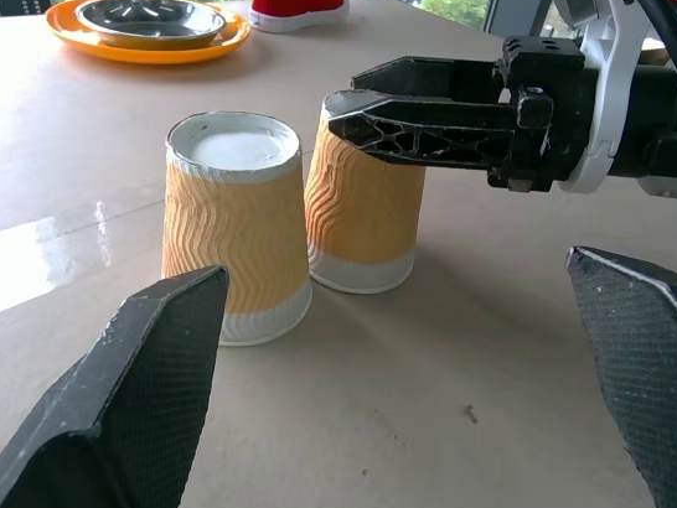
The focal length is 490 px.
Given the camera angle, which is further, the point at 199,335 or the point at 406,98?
the point at 406,98

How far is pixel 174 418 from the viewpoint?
7.5cm

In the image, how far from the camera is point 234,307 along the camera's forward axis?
0.221 metres

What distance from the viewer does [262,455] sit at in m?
0.184

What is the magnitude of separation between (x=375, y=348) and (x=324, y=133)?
0.340ft

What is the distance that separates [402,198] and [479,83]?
0.068 meters

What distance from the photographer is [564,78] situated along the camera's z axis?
177 millimetres

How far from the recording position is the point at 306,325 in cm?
23.8

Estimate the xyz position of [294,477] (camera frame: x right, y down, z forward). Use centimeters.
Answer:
(-1.6, 8.1, 17.9)

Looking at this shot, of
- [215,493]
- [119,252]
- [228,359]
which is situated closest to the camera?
[215,493]

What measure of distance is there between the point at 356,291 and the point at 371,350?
0.039 m

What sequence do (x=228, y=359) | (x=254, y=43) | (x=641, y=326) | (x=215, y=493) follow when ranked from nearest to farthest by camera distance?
(x=641, y=326) < (x=215, y=493) < (x=228, y=359) < (x=254, y=43)

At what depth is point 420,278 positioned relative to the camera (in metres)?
0.276

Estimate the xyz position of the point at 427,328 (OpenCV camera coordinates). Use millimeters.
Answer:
(45, 37, 246)

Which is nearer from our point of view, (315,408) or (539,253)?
(315,408)

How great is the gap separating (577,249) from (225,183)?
0.139m

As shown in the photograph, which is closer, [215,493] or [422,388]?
[215,493]

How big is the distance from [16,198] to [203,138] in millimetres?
159

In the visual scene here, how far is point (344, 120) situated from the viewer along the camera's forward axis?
0.695ft

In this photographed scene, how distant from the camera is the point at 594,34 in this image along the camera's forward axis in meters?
0.178

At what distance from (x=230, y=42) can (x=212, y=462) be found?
431mm

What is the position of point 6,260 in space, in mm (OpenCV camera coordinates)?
(-166, 3, 250)

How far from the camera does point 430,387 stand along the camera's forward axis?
218 millimetres
